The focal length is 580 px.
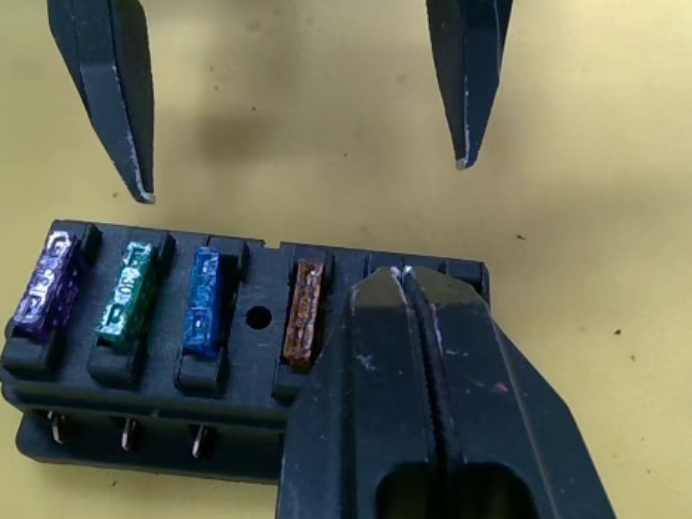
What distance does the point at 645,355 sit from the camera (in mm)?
139

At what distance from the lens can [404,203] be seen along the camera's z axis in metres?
0.158

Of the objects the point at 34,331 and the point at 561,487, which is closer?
the point at 561,487

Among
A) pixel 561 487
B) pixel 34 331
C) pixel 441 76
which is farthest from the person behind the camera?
pixel 441 76

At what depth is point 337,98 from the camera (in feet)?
0.566

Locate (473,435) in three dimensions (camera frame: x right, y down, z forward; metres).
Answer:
(0.013, 0.018, 0.061)

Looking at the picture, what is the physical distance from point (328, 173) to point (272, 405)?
74 mm

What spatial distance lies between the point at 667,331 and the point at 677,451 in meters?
0.028

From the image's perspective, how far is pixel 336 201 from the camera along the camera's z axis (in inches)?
6.23

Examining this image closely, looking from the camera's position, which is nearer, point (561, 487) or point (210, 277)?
point (561, 487)

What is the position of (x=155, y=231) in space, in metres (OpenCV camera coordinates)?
(-0.040, -0.006, 0.124)

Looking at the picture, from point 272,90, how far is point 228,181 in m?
0.034

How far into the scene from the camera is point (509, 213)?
0.155 metres

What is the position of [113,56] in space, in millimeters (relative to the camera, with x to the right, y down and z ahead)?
(-51, -45, 127)

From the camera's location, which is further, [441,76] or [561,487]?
[441,76]

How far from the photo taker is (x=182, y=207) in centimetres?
15.8

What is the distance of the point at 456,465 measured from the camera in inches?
2.32

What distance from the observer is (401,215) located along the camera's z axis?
0.156 meters

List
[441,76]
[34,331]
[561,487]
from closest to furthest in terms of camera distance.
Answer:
[561,487] → [34,331] → [441,76]

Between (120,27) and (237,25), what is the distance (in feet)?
0.206

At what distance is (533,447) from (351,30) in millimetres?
154

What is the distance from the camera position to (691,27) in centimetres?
18.5

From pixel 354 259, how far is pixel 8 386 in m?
0.072
